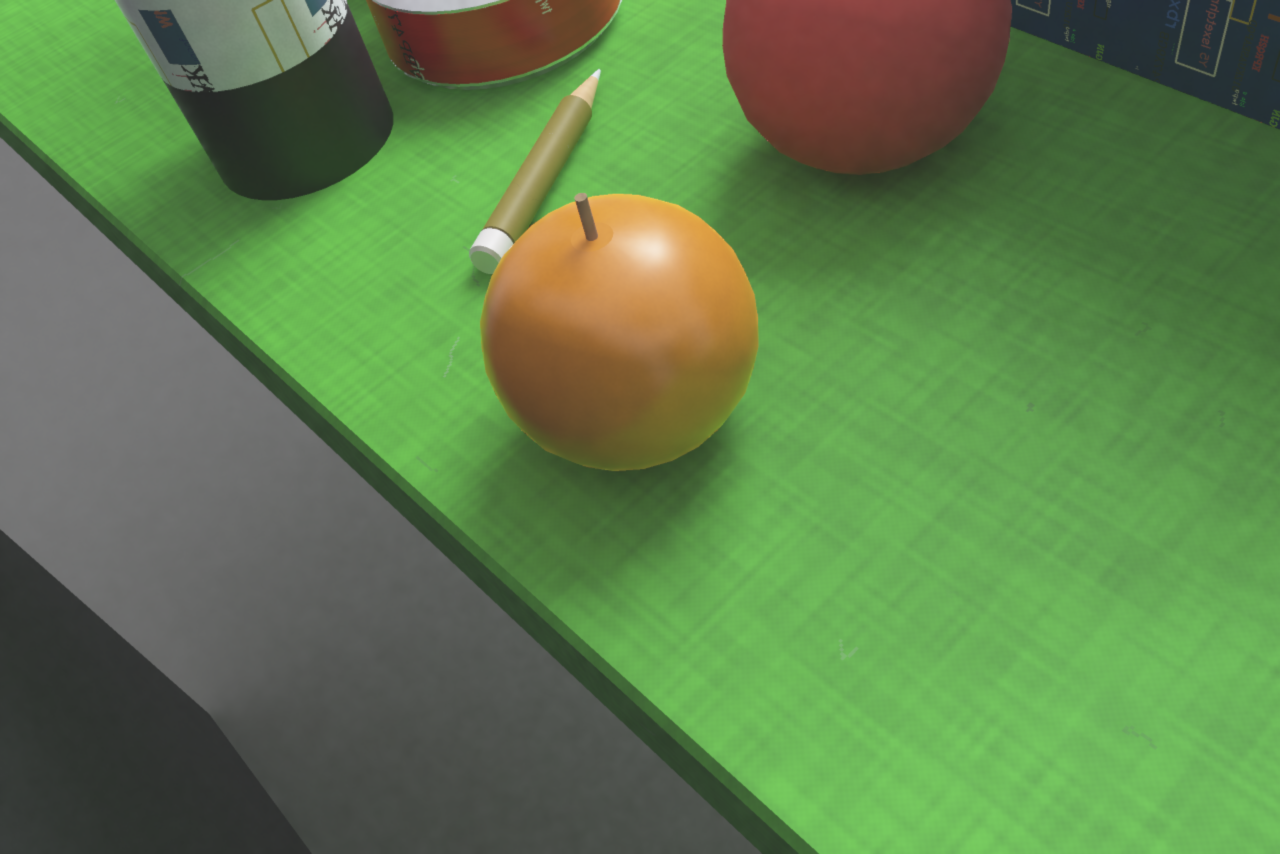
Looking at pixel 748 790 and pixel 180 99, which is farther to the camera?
pixel 180 99

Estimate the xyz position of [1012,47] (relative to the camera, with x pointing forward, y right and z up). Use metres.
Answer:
(0.325, 0.110, 0.112)

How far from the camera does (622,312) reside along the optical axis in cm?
21.1

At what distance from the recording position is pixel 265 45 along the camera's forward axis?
308mm

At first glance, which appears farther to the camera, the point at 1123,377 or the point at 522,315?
the point at 1123,377

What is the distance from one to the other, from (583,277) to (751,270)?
0.083 metres

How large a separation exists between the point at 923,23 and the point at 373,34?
226 millimetres

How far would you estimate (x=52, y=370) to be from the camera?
1719mm

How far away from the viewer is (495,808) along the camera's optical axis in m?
1.136

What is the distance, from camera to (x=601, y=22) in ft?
1.189

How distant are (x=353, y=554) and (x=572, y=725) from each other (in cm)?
38.5

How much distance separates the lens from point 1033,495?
228mm

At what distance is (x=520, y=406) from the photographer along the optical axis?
225 mm

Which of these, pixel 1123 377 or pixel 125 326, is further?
pixel 125 326

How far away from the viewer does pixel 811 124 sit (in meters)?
0.269

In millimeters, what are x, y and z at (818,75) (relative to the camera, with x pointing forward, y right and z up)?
(259, 42, 83)

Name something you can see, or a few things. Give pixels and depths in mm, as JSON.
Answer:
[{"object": "pen", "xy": [534, 177], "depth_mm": 312}]

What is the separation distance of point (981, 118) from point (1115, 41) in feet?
0.137
